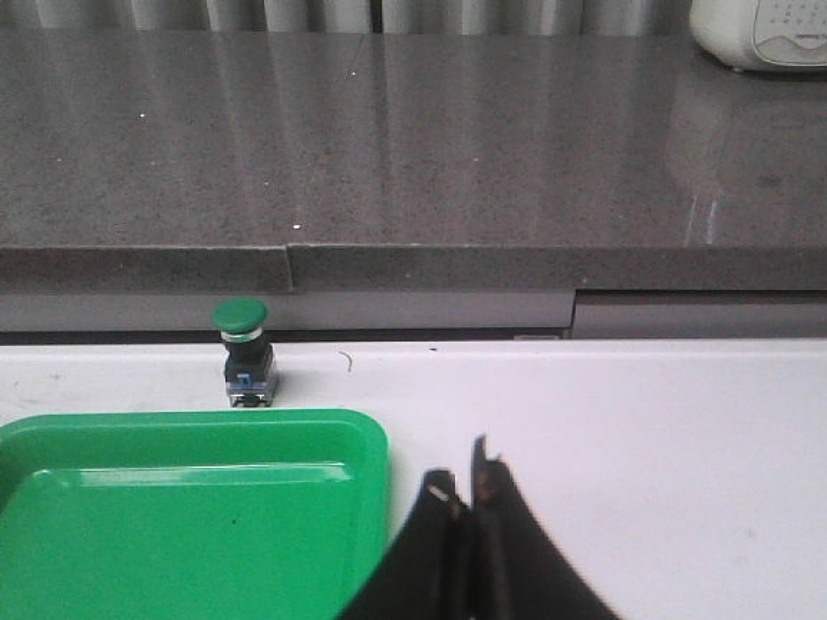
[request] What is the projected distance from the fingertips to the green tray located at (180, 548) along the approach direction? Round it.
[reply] Looks like 25 cm.
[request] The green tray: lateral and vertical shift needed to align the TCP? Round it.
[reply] 17 cm left and 20 cm down should do it.
